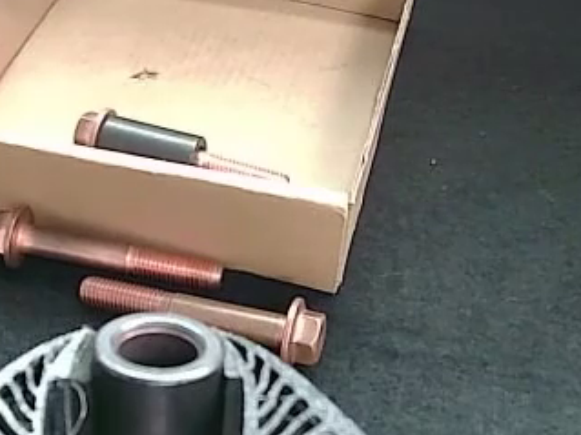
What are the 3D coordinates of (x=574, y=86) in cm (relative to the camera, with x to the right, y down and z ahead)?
(10.9, -5.1, 34.1)

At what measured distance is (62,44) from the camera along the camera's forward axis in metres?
0.333

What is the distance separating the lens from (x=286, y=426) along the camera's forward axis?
11.0 cm

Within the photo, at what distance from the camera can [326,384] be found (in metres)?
0.245

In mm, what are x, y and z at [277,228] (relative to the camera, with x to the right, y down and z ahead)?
(-4, 3, 243)

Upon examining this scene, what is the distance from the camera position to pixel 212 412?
0.392ft

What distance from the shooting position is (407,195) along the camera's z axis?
0.297m

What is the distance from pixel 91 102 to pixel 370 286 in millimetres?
128

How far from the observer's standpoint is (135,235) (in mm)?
257

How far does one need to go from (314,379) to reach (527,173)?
11.6cm

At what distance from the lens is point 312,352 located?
23.8 cm

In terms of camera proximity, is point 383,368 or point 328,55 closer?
point 383,368

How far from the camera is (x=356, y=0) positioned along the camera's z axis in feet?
1.153

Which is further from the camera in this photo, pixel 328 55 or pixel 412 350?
pixel 328 55

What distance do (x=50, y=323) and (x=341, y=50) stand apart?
164 millimetres

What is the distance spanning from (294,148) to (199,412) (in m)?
0.192

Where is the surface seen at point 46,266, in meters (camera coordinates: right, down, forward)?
(-0.080, 0.016, 0.264)

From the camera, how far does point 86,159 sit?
0.236 metres

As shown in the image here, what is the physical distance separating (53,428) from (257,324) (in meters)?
0.135

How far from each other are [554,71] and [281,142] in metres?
0.119

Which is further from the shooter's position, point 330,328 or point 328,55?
point 328,55
